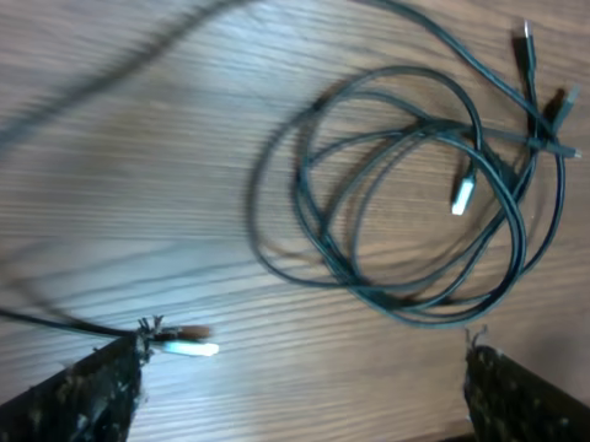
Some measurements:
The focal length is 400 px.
Q1. Is the camera more than 0.2 m away from the spot at pixel (328, 348)?
A1. yes

Q2. Depth to the spot at pixel (240, 156), please. (in m)
A2. 0.241 m

Q3. If I'm looking through this camera, how far away is the spot at pixel (208, 365) (m)?
A3. 0.282 m

Q4. If I'm looking through this camera, how far away is the spot at pixel (573, 33) (m)?
A4. 0.271 m

Q5. The spot at pixel (573, 33) to the spot at pixel (226, 230), how far (m)?
A5. 0.275 m

Q6. camera to the spot at pixel (269, 357) distance pls
(in m)
A6. 0.293 m

